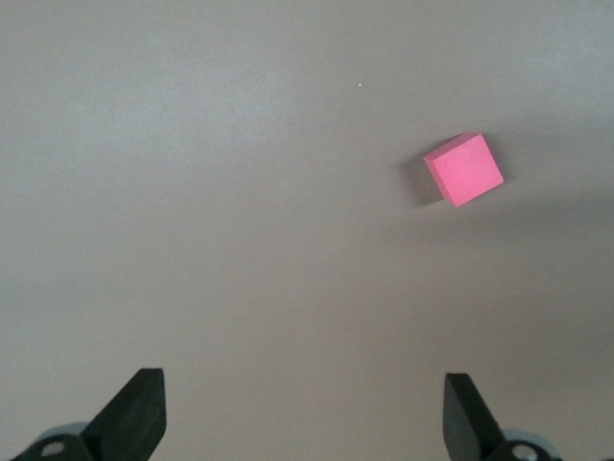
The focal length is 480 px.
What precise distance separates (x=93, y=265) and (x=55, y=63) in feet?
0.823

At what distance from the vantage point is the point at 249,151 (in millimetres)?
579

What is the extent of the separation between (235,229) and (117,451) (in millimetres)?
483

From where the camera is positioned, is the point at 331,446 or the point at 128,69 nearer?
the point at 128,69

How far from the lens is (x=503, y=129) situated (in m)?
0.548

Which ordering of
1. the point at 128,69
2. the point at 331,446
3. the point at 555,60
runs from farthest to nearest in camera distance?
1. the point at 331,446
2. the point at 128,69
3. the point at 555,60

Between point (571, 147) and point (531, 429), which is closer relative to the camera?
point (571, 147)

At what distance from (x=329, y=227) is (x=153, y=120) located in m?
0.248

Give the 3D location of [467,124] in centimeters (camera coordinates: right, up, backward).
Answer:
(19.0, 12.6, -55.0)

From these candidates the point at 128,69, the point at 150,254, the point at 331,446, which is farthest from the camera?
the point at 331,446

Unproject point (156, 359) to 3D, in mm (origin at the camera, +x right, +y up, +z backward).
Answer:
(-201, -173, -652)

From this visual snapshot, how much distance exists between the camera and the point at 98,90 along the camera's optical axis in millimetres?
577

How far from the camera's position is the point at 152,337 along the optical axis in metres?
0.645

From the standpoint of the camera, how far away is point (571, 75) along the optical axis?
1.730 feet

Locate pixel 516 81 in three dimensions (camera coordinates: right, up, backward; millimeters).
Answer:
(244, 174, -534)

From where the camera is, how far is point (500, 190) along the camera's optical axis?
564 mm

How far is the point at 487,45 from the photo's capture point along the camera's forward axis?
0.529 m

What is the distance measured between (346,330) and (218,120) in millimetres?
309

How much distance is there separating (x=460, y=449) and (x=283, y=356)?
1.697ft

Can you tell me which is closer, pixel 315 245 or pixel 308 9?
pixel 308 9

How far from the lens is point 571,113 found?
0.537m

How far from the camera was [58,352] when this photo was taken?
2.167ft

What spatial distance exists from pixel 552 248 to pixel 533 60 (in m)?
0.228
